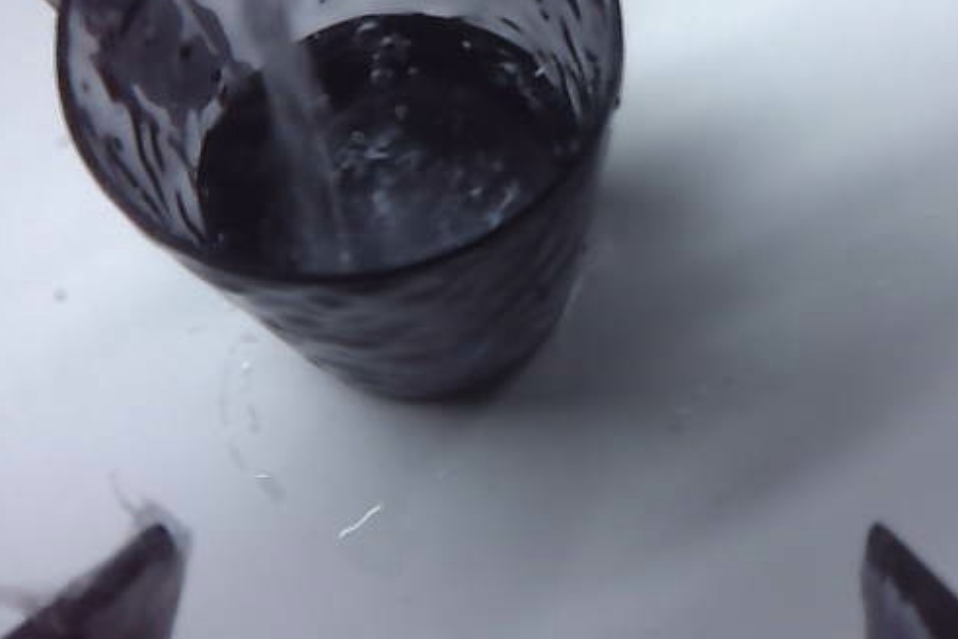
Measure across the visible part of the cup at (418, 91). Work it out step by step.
Physical size ≈ 7.2 cm
Endpoints: (91, 169), (622, 44)
Apparent size = √((622 − 91)² + (169 − 44)²) = 546 px
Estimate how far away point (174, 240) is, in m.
0.109
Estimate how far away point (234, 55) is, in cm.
16.2
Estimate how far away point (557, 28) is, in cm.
15.7
